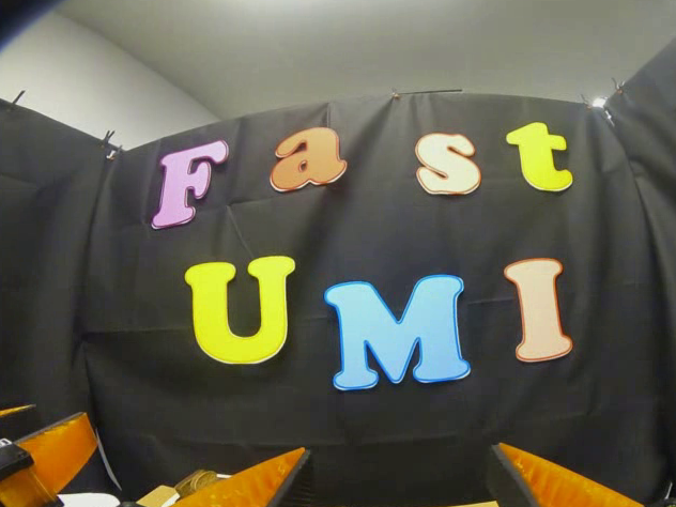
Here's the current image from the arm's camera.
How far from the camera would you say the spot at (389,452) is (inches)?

Around 28.9in.

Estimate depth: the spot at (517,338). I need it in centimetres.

77.8cm or so.

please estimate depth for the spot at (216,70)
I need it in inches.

82.7in, roughly.

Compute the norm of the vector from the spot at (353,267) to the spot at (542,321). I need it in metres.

Close to 0.538m.

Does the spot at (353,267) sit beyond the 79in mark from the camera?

No.

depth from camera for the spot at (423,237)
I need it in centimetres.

Estimated at 93.2cm.

